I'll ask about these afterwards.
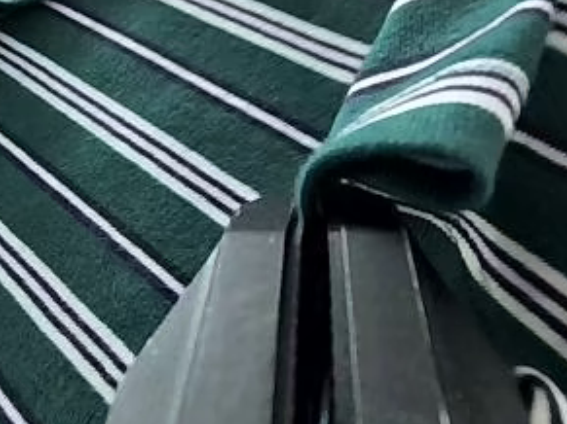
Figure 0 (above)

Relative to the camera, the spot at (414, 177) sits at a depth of 8.1 cm.
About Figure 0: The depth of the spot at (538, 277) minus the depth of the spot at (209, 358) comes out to 2.4 cm.
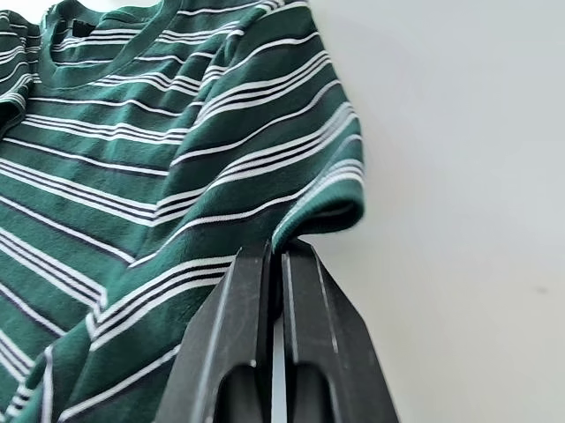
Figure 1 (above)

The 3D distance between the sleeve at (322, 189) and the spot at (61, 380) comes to 10.2 cm.
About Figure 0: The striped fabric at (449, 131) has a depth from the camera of 7.6 cm.
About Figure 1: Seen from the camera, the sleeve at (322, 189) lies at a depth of 9.0 cm.
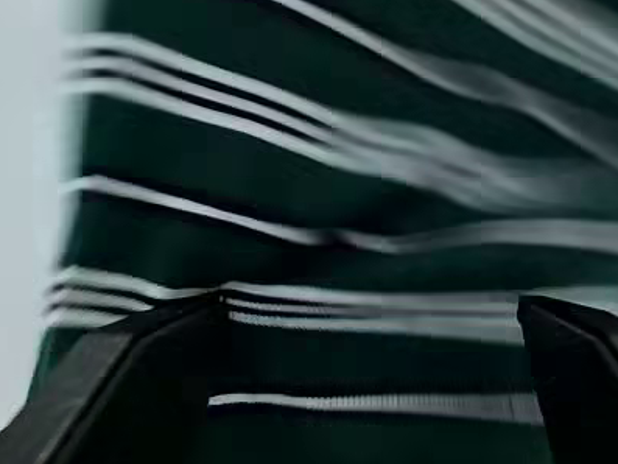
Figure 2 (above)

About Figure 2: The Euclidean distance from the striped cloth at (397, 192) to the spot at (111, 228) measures 5.8 cm.
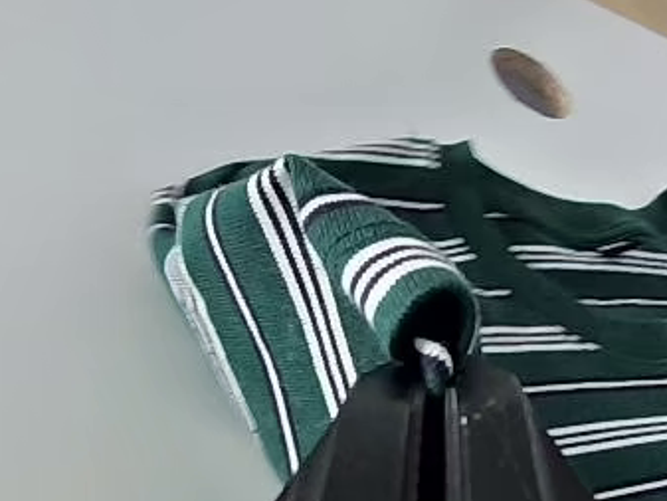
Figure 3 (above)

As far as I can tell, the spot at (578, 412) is 17.2 cm from the camera.
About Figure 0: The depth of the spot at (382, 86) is 9.5 cm.
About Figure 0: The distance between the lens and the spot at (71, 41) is 16.7 cm.
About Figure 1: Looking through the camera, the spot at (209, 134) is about 11.6 cm away.
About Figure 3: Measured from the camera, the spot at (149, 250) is 17.5 cm away.
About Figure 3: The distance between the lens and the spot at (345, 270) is 10.4 cm.
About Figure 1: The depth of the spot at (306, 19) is 13.3 cm.
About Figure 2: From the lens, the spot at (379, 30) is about 11.1 cm away.
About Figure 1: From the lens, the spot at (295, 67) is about 12.4 cm away.
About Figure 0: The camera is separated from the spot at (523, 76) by 8.4 cm.
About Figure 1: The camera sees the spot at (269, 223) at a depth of 9.8 cm.
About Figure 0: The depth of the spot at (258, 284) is 7.0 cm.
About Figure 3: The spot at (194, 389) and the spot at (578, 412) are 11.2 cm apart.
